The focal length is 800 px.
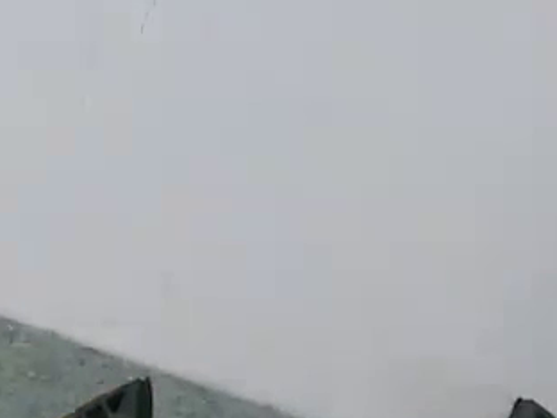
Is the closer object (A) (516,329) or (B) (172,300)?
(A) (516,329)

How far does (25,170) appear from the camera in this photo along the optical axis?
37.9cm

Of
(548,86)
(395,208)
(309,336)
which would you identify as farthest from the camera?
(309,336)

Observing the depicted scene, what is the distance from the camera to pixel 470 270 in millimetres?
343

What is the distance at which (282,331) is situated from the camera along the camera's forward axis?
383 mm

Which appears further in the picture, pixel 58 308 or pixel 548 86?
pixel 58 308

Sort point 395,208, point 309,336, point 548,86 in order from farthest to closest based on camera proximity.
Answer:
point 309,336 → point 395,208 → point 548,86

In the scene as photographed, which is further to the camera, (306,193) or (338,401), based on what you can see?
(338,401)

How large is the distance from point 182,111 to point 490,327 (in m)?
0.162

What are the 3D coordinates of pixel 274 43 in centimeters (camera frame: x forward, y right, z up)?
(32.1, -0.2, 6.5)

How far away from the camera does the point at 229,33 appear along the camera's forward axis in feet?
1.061

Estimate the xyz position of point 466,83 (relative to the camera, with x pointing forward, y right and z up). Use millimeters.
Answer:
(309, 70, 47)

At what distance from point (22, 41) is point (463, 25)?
18.5 centimetres

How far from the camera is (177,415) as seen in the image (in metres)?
0.385

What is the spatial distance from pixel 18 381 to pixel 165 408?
0.073 m

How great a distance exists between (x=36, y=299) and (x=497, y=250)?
0.232 m

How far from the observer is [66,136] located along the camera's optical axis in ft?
1.196

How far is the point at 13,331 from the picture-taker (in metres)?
0.412

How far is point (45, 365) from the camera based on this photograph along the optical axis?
396mm

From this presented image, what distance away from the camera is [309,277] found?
36.5 cm

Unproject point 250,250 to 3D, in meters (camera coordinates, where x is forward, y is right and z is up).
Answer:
(0.367, -0.013, -0.019)

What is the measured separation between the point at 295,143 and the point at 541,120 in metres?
0.096

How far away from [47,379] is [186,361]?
0.228ft
